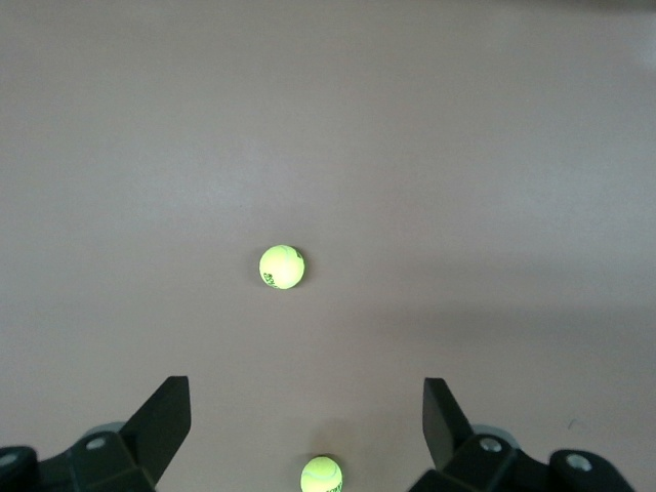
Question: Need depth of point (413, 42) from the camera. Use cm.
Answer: 62

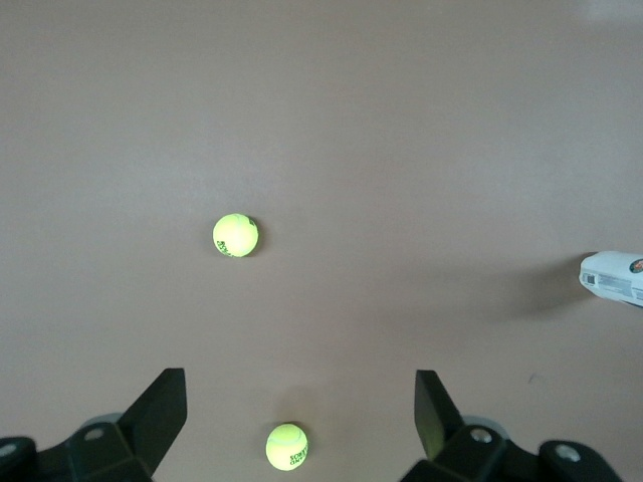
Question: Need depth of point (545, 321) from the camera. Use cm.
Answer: 65

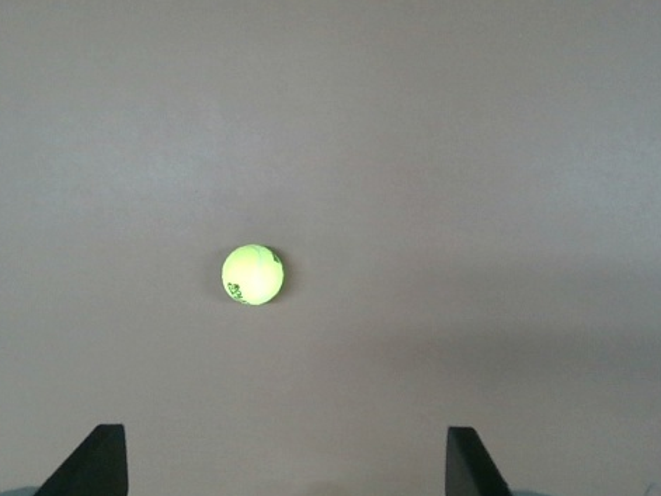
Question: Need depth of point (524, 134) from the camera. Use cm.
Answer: 63

